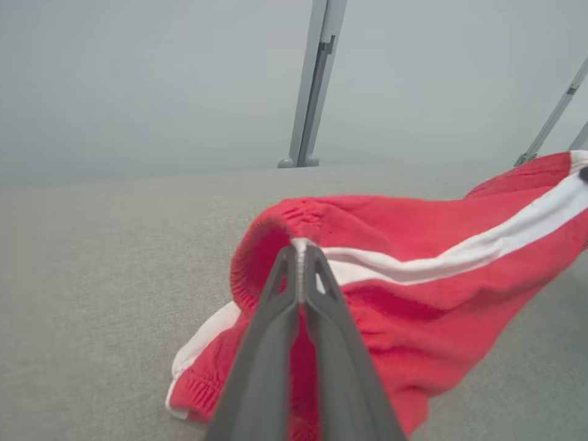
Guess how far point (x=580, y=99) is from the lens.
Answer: 98.8 centimetres.
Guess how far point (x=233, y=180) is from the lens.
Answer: 36.8 centimetres.
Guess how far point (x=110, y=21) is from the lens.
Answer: 46.5 centimetres.
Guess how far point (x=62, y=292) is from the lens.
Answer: 20.7 centimetres.
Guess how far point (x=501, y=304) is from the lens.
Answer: 17.2 centimetres.
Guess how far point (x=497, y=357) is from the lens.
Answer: 21.5 centimetres.
